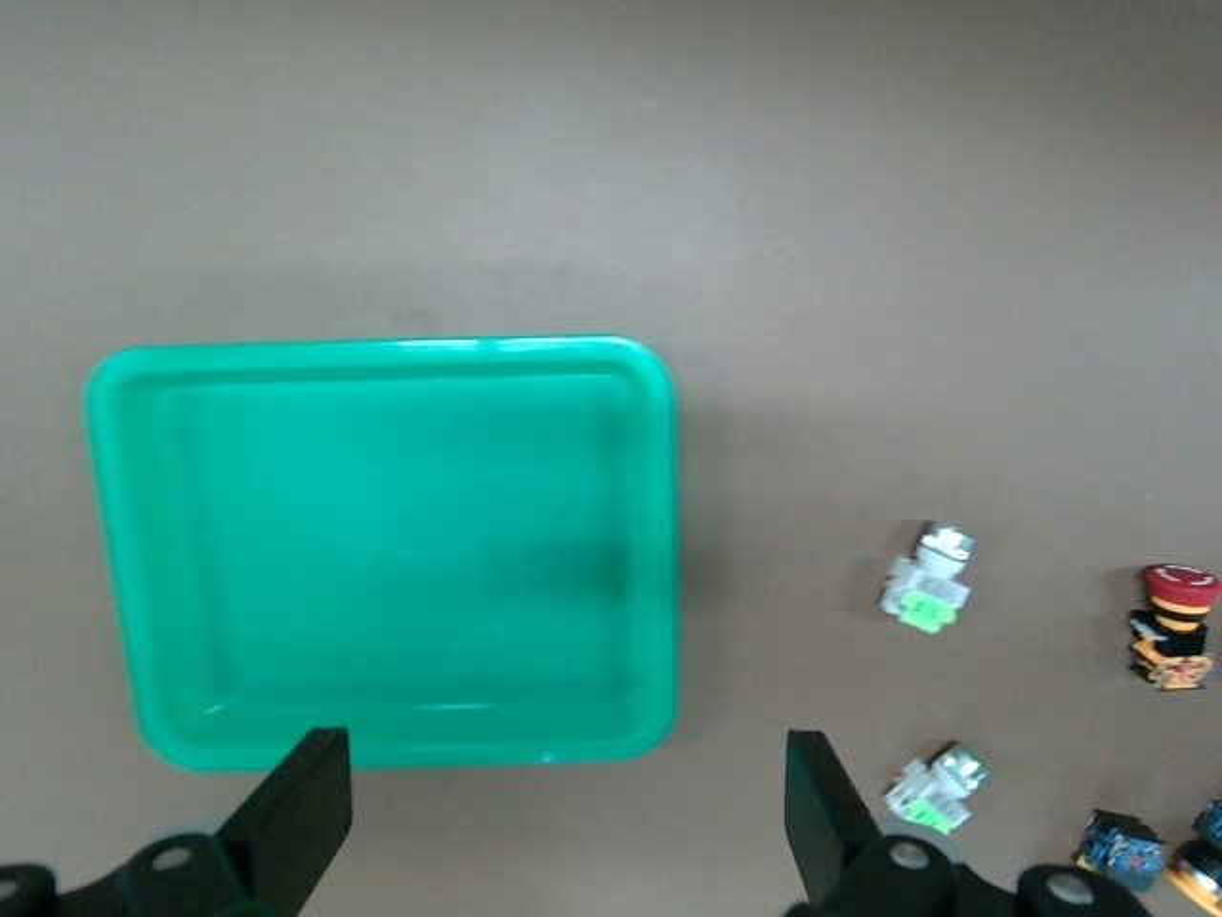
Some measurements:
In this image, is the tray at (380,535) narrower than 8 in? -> No
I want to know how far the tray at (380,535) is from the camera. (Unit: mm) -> It's 466 mm away.
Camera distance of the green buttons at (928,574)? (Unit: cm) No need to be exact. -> That's 46 cm.
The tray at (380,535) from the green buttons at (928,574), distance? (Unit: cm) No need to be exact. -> It's about 34 cm.
